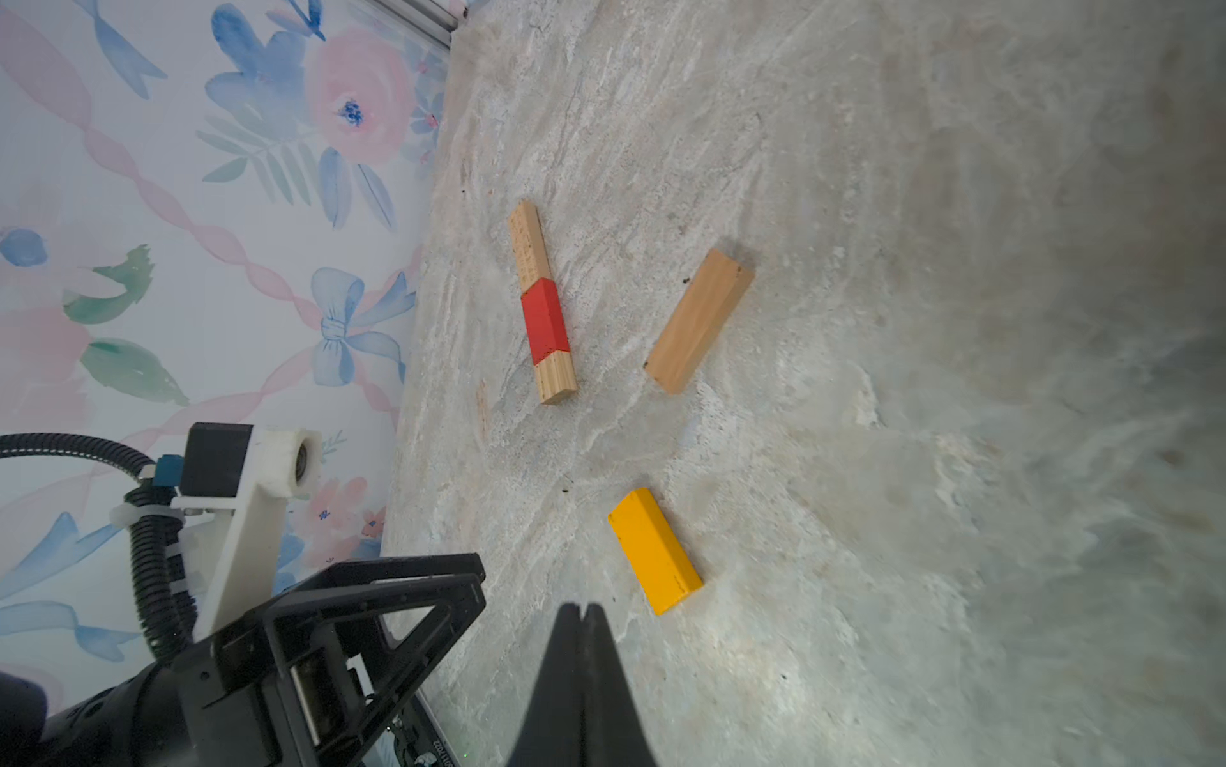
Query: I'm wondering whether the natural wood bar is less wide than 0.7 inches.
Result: no
